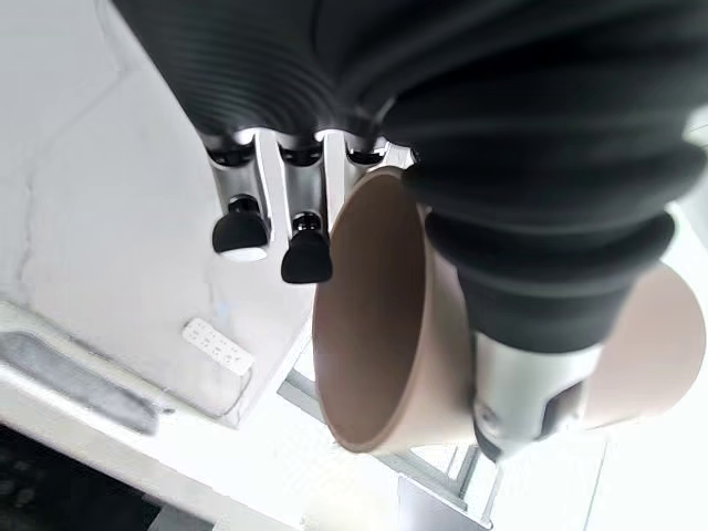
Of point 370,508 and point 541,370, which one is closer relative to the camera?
point 541,370

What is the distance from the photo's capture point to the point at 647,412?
12.2 centimetres

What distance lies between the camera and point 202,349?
96.2 cm

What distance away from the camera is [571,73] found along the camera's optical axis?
44mm

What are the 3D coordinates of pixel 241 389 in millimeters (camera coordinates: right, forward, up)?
(-344, 1012, -304)

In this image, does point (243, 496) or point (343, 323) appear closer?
point (343, 323)

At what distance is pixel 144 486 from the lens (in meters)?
0.442

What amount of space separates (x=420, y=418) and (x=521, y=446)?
1.00 inches

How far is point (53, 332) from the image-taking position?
2.342ft

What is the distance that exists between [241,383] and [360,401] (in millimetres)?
959

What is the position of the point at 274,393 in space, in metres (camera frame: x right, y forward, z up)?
(-0.259, 1.058, -0.328)

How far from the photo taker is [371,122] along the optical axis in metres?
0.091

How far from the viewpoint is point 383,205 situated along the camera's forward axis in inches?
5.40

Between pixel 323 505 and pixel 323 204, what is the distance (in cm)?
83.6

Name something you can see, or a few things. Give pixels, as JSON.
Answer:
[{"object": "cup", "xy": [381, 321]}]

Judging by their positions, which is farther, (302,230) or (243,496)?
(243,496)

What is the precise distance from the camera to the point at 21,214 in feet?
2.612

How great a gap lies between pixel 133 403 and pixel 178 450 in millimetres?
123
